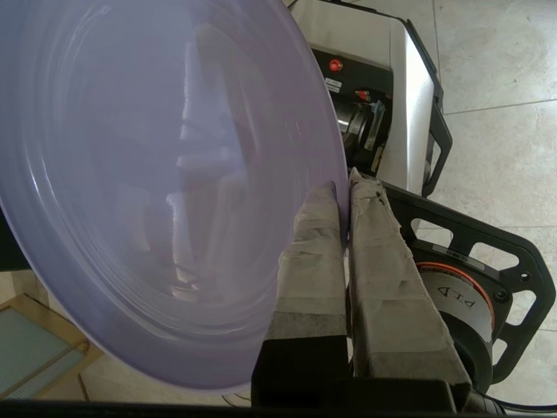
### Now find how far the spot at pixel (537,370) is from the spot at pixel (545,49). I need it in centimetres.
91.8 centimetres

### camera to the spot at pixel (545,49) distance pls
I need it in centimetres.
80.7 centimetres

### Tell me: the spot at pixel (467,46) or the spot at pixel (0,378), which is nearer the camera?
the spot at pixel (467,46)

